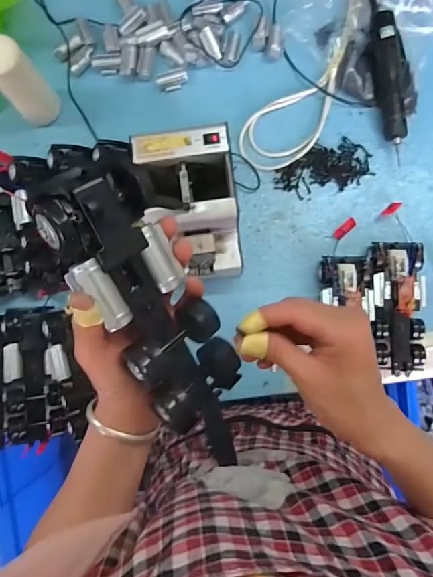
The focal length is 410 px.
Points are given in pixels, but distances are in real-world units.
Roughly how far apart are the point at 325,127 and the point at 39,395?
600mm

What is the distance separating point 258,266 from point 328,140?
9.03 inches

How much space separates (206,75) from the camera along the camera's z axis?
667 millimetres

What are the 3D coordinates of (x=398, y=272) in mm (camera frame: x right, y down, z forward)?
(264, -24, 592)

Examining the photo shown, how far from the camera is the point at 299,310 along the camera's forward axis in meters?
0.262

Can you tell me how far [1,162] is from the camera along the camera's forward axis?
667 mm

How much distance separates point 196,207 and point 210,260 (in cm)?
8.0

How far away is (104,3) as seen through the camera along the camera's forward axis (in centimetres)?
68.9

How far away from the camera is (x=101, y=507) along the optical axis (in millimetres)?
317

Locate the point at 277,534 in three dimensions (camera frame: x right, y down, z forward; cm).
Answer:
(3.9, 15.7, 26.1)

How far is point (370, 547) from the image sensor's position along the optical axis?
0.258m

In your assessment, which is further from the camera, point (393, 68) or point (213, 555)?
point (393, 68)

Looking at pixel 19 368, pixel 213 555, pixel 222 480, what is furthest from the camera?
pixel 19 368

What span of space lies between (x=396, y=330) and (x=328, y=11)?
0.521 metres

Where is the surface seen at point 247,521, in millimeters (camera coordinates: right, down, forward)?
(21, 156, 273)

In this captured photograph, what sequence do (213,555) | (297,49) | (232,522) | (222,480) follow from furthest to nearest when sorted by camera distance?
(297,49), (222,480), (232,522), (213,555)

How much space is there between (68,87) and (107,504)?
0.632 m

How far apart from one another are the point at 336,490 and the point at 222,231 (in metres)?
0.348

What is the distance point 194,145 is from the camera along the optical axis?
0.511 metres

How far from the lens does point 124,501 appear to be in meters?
0.326

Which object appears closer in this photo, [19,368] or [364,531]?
[364,531]

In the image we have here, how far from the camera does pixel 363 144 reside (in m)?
0.647

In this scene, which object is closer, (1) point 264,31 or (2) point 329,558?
(2) point 329,558
